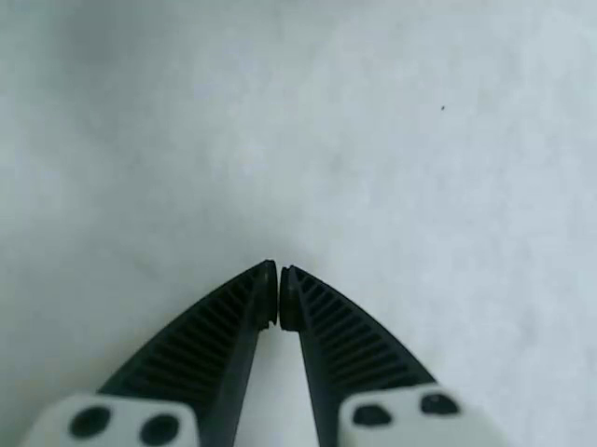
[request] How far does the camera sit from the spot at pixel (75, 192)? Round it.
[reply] 15 cm
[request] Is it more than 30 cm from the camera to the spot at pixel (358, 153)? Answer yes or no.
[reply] no
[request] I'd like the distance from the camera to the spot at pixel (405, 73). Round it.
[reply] 17 cm
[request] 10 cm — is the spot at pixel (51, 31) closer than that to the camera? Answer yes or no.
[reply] no
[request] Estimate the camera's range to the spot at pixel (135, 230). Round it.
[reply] 15 cm
